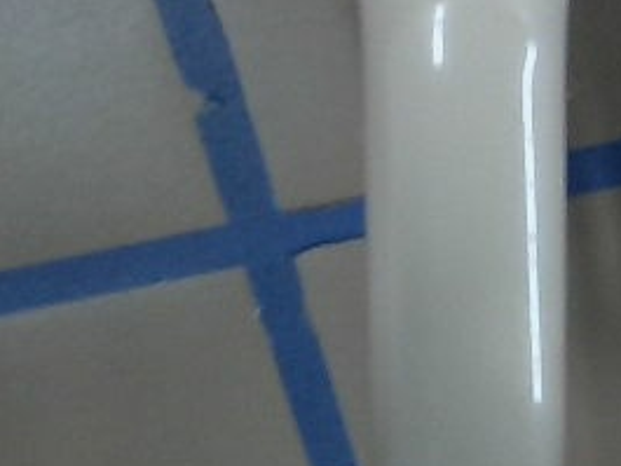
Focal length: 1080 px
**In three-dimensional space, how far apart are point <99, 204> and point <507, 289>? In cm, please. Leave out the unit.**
10.3

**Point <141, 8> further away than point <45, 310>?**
No.

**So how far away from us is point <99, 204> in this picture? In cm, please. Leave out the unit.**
20.3

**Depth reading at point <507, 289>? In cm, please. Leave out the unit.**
12.0

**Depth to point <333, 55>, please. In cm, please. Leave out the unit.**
18.6

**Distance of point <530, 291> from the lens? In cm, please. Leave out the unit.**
12.1

